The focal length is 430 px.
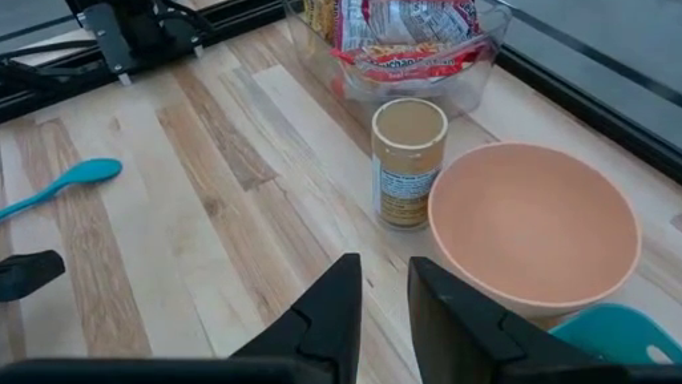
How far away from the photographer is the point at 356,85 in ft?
1.52

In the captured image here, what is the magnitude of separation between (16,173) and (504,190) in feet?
1.73

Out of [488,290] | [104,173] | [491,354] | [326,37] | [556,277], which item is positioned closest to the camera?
[491,354]

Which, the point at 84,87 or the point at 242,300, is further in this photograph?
the point at 84,87

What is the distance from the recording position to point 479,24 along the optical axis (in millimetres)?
466

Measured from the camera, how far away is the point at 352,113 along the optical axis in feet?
1.70

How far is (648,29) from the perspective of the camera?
83.82 inches

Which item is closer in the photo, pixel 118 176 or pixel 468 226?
pixel 468 226

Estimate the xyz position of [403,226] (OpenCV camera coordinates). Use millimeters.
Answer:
(57, 32, 394)

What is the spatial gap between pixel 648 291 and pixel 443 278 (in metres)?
0.35

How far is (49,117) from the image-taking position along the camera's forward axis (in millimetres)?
553

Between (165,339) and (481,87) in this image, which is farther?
(481,87)

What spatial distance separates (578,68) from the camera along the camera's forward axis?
78.23 inches

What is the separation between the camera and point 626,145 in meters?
0.45

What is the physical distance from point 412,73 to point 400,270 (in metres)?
0.20

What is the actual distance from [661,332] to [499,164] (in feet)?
0.55

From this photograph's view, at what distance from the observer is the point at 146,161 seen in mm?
490

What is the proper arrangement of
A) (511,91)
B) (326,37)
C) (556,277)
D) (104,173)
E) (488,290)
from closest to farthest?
(488,290) → (556,277) → (104,173) → (511,91) → (326,37)

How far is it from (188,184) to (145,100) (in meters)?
0.17

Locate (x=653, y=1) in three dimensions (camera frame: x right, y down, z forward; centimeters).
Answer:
(167.9, -102.1, 229.7)

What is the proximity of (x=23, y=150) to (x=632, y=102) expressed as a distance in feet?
6.84

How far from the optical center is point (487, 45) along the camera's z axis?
44.4 centimetres

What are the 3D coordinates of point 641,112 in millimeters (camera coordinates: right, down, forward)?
(1240, -329, 1758)
